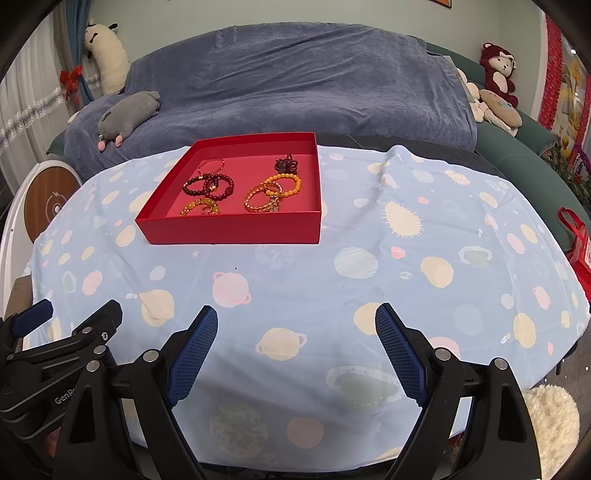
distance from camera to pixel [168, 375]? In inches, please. 2.4 in
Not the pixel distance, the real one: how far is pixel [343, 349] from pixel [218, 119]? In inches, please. 37.9 in
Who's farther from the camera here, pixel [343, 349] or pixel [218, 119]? pixel [218, 119]
